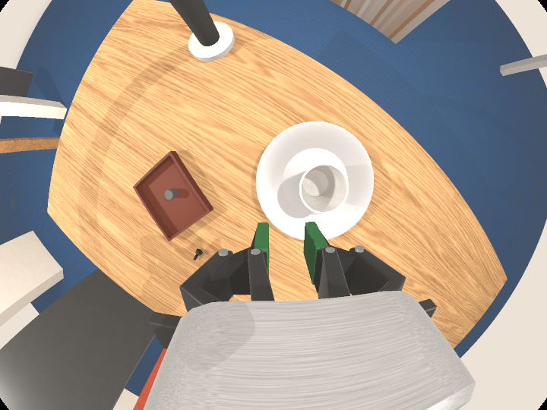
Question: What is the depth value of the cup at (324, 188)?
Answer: 369 millimeters

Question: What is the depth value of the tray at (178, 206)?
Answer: 383 millimeters

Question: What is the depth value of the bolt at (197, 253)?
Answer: 393 millimeters

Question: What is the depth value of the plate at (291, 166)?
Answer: 365 millimeters

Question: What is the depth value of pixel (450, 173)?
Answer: 1217 millimeters

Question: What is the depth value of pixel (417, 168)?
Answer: 365 millimeters

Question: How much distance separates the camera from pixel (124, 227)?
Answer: 398 millimeters

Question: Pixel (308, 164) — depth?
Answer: 363 millimeters

